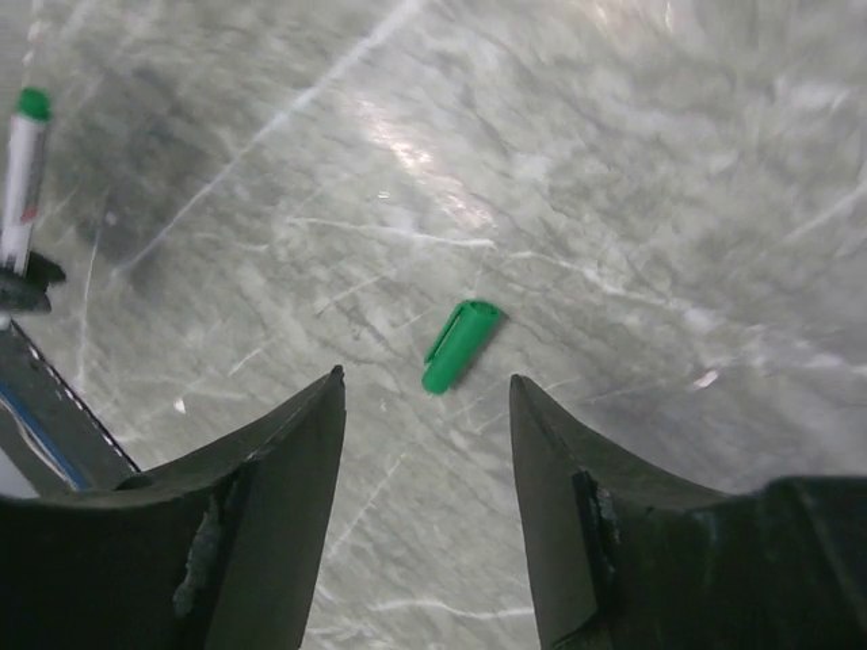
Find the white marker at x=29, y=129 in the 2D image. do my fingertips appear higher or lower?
Lower.
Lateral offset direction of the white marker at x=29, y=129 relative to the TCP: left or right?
Left.
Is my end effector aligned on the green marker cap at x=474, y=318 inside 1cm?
No.
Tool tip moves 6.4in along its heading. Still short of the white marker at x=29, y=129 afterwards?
No.
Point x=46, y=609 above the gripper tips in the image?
No.
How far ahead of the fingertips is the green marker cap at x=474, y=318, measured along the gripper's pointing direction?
About 4.0cm.
